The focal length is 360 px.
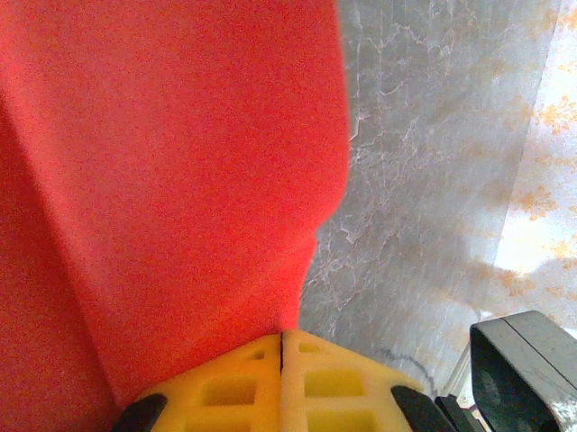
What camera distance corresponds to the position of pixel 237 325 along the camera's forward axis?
0.082m

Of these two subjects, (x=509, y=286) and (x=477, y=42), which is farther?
(x=509, y=286)

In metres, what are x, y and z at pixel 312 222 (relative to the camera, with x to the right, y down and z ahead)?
(0.008, 0.002, 0.099)

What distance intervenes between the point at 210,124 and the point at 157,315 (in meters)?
0.037

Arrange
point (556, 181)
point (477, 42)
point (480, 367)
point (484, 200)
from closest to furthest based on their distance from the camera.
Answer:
point (480, 367) < point (477, 42) < point (484, 200) < point (556, 181)

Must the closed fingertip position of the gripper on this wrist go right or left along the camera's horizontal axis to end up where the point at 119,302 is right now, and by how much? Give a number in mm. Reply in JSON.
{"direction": "left", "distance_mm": 29}

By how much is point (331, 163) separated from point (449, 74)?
0.346ft

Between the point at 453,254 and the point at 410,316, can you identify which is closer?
the point at 410,316

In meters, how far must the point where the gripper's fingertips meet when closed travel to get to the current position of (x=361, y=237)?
0.051

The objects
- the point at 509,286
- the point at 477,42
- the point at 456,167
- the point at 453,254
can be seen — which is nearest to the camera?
the point at 477,42

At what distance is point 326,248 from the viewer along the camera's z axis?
0.109m

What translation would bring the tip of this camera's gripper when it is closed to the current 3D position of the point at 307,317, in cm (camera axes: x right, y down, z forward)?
(0.6, -0.4, 1.5)

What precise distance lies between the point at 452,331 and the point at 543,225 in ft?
1.084

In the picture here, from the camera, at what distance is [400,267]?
17.3 cm

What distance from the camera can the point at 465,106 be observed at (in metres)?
0.204

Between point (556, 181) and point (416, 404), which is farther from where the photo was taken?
point (556, 181)

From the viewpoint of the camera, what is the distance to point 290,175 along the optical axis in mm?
88

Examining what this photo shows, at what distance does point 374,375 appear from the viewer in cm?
6.7

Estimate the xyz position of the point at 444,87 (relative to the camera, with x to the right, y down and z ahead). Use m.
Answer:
(0.074, -0.060, 0.164)

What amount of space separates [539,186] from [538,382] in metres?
0.589

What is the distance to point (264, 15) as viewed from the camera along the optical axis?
0.069 m

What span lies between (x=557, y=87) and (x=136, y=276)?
688mm

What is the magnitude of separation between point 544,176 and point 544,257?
0.432 ft

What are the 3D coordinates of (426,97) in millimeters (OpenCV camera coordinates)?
(60, -51, 149)

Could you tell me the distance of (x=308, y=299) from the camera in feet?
0.351

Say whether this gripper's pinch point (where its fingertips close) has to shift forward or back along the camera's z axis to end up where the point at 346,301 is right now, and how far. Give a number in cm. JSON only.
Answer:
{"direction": "forward", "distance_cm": 3.7}

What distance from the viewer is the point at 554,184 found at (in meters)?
0.555
